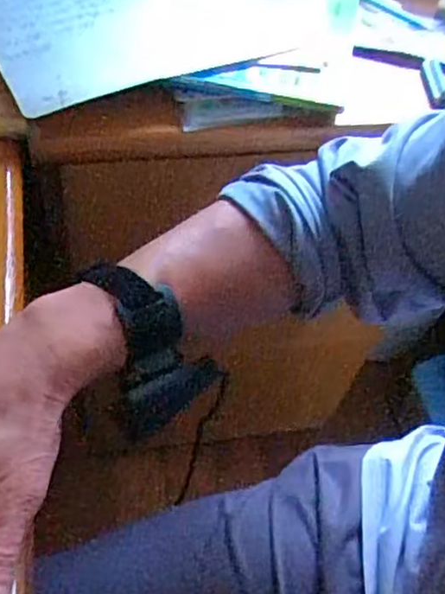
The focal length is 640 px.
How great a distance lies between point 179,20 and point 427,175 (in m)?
0.45

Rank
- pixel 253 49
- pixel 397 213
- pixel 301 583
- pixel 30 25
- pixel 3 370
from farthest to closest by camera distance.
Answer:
pixel 253 49 > pixel 30 25 > pixel 301 583 > pixel 397 213 > pixel 3 370

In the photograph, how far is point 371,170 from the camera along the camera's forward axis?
1.255 ft

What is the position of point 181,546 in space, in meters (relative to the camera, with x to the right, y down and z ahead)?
(-0.034, 0.210, 0.535)

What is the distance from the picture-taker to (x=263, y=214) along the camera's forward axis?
396 millimetres

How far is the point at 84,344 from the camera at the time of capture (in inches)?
13.74

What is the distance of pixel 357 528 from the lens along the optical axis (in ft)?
1.69

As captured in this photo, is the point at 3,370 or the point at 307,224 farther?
the point at 307,224

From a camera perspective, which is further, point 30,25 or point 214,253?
point 30,25

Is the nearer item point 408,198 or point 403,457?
point 408,198

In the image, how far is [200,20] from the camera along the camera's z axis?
70.9 cm

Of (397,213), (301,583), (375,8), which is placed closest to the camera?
(397,213)

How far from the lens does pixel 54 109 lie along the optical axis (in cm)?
50.6

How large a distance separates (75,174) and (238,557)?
1.163 ft

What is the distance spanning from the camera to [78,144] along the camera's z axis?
21.13 inches

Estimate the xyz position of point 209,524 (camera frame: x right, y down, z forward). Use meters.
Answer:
(-0.011, 0.193, 0.542)

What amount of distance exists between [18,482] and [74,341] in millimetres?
79

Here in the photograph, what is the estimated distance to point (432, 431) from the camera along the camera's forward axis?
23.50 inches

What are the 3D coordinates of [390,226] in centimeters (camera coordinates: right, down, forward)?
(9.9, -4.2, 38.4)

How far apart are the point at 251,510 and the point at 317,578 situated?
7.5 centimetres

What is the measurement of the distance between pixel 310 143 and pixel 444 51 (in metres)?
0.20

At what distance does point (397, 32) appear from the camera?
647 millimetres

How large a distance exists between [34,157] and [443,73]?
39.8cm
